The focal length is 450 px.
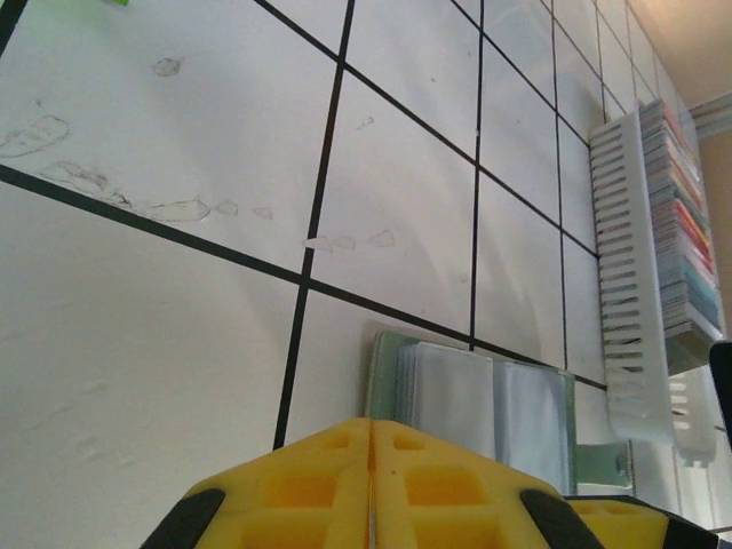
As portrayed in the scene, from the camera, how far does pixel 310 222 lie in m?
0.17

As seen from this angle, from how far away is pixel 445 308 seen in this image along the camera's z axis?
21.2 centimetres

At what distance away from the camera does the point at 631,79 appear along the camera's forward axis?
51.8cm

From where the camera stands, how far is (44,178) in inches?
4.44

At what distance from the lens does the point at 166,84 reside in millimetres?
139

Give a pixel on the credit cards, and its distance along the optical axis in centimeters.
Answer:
(675, 196), 31.9 centimeters

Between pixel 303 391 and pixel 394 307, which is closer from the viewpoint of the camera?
pixel 303 391

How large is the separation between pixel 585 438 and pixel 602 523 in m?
0.15

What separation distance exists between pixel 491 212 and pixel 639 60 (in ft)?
1.55

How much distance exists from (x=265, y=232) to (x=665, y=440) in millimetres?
280

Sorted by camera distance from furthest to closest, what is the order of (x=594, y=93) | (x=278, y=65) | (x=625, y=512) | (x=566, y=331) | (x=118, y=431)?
(x=594, y=93), (x=566, y=331), (x=278, y=65), (x=625, y=512), (x=118, y=431)

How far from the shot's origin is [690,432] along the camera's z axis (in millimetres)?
343

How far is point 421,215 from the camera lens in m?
0.21

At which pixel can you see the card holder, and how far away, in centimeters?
(479, 413), 19.5 centimeters

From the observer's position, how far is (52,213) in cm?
11.3

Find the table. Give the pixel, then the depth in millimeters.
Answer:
(149,378), 121 millimeters

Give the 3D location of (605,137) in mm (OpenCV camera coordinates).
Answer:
(198, -114, 368)

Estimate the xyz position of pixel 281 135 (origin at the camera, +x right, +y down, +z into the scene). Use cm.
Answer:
(-3.0, -5.2, 16.5)

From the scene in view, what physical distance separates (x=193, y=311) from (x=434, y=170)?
14.0cm

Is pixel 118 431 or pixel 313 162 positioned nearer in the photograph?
pixel 118 431

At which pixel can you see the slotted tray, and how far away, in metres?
[623, 285], 0.322 metres
